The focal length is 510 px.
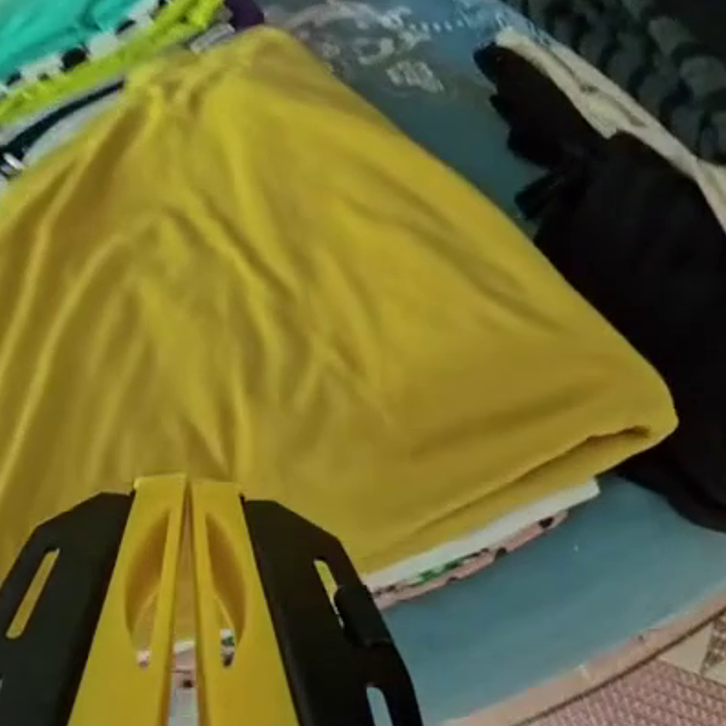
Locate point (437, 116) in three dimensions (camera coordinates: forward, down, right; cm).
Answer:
(47.5, -22.9, 8.0)

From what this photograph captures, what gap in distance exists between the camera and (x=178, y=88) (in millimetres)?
381

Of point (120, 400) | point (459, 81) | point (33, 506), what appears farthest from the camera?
point (459, 81)

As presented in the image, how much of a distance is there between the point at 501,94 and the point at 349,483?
38.5 cm

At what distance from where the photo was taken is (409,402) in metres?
0.248

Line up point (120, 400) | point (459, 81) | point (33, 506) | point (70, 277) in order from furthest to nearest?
1. point (459, 81)
2. point (70, 277)
3. point (120, 400)
4. point (33, 506)

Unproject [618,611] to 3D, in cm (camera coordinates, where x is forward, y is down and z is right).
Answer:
(26.4, 12.7, 15.6)

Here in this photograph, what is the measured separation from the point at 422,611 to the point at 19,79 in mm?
630

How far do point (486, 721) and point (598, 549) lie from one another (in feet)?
2.203

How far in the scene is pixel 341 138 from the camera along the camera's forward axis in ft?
1.072

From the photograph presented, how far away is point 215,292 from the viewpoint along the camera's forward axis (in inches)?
11.44

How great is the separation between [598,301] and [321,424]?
0.186 m

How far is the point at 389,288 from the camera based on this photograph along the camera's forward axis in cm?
27.8

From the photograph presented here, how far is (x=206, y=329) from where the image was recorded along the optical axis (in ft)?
0.914

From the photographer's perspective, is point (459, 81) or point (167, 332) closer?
point (167, 332)

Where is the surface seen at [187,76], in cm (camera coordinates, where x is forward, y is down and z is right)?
(39.0, -24.6, -12.4)

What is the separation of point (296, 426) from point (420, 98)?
391 mm

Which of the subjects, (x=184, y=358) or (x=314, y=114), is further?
(x=314, y=114)

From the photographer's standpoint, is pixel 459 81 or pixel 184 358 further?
pixel 459 81

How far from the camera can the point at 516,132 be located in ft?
1.416

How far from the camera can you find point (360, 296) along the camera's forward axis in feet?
0.917

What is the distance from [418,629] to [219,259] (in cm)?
24.3

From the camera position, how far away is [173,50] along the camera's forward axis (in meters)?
0.477
